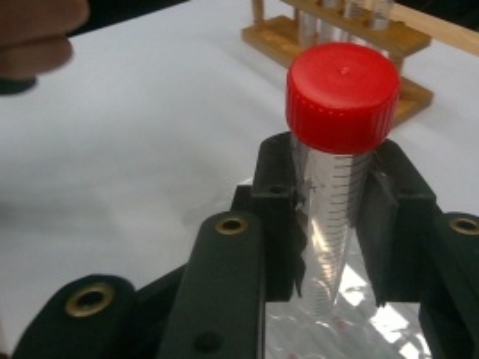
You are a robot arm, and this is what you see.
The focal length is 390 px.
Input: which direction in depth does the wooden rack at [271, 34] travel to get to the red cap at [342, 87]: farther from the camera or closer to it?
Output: closer
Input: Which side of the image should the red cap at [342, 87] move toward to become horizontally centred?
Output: left
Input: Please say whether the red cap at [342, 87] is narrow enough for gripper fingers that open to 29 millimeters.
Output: yes
